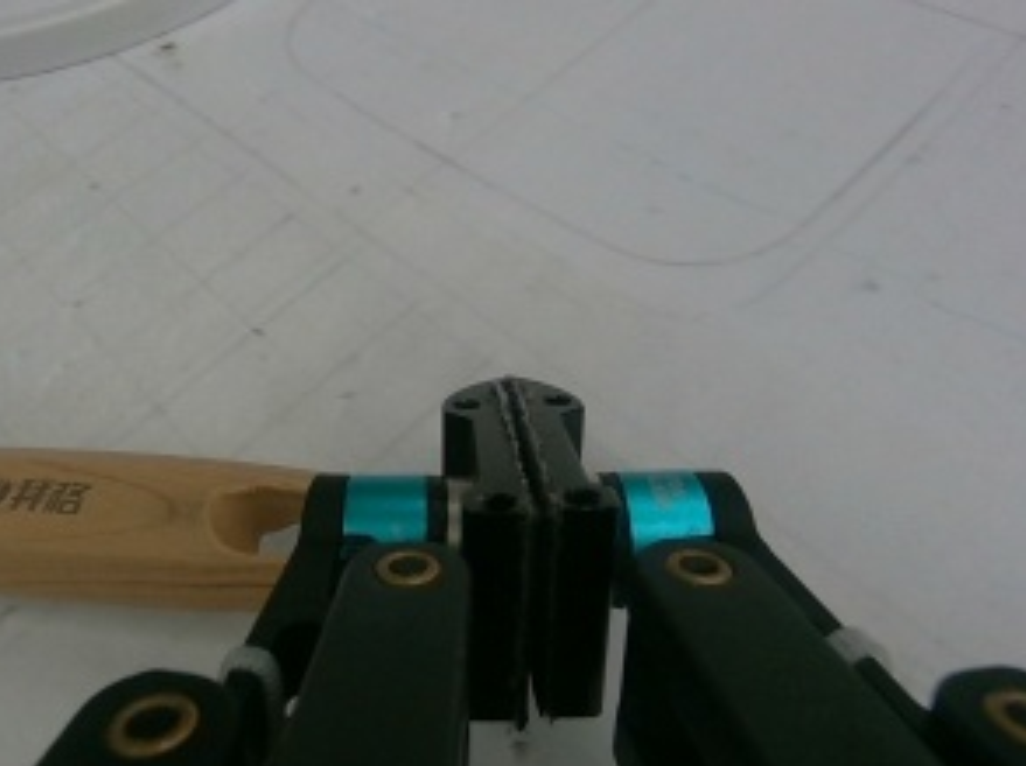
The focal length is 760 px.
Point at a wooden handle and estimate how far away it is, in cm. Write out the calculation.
Pixel: (96, 526)
Opposite edges: (13, 589), (21, 453)
Apparent size = sqrt((21 - 13)^2 + (589 - 453)^2) = 136 px
Actual size ≈ 2.2 cm
Depth = focal length * actual size / apparent size = 760 * 2.2 / 136 = 12.3 cm
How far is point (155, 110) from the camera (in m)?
0.19
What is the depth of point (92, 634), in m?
0.12
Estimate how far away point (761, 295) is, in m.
0.14
